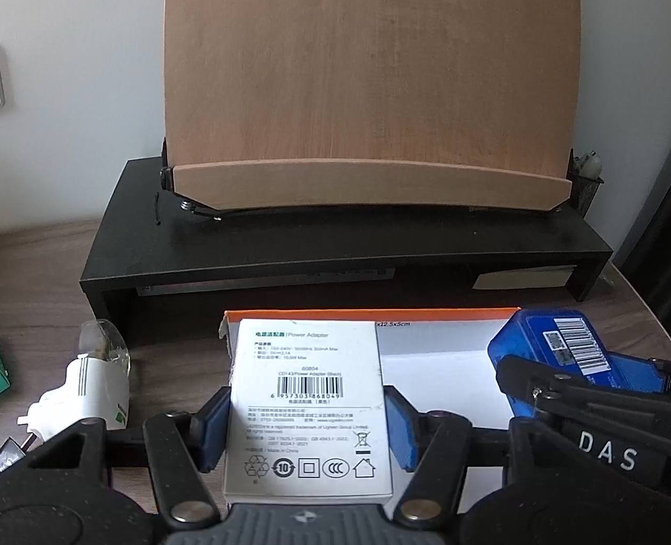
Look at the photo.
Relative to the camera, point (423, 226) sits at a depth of 31 centimetres.
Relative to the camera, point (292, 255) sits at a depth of 26 centimetres.
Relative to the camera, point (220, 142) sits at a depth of 27 centimetres.
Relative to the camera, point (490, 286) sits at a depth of 37 centimetres.
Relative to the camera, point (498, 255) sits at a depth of 30 centimetres.
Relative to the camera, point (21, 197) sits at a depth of 36 centimetres.
